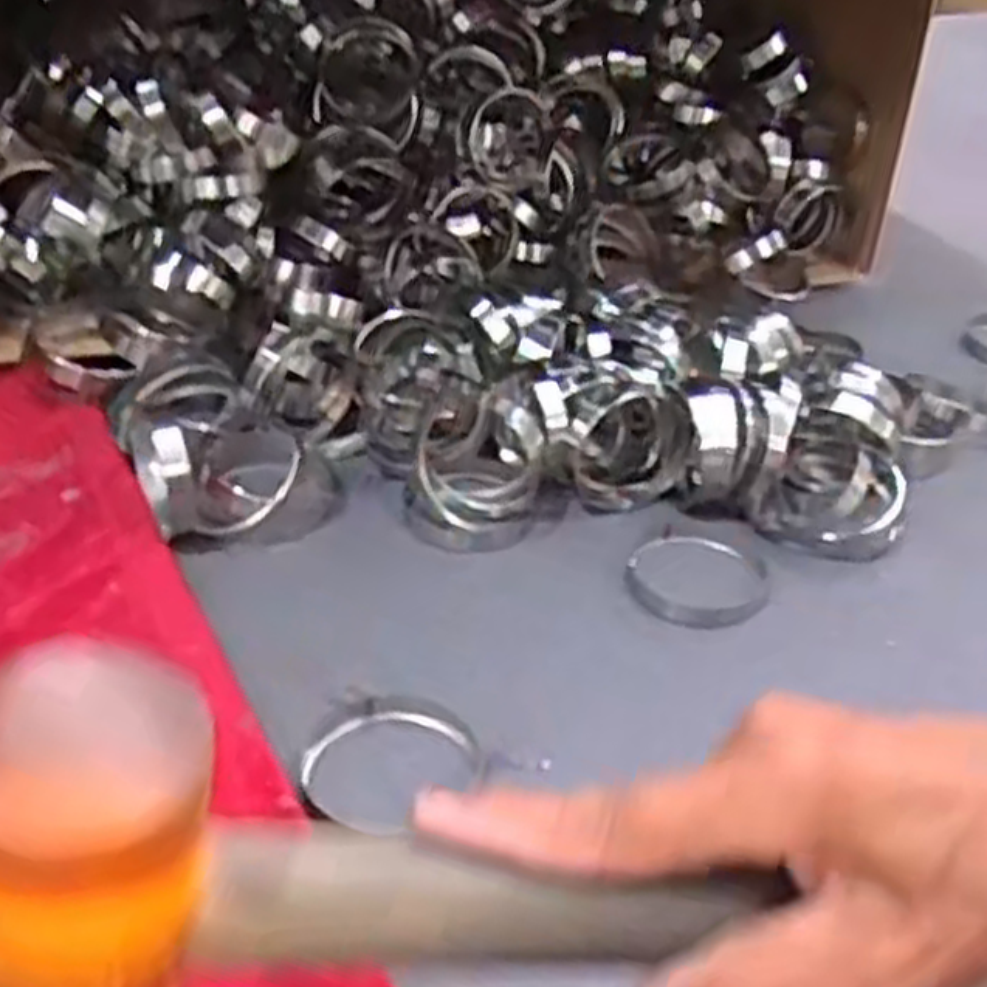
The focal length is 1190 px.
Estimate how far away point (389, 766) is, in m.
0.476
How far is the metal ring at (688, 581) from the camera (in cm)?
61.0
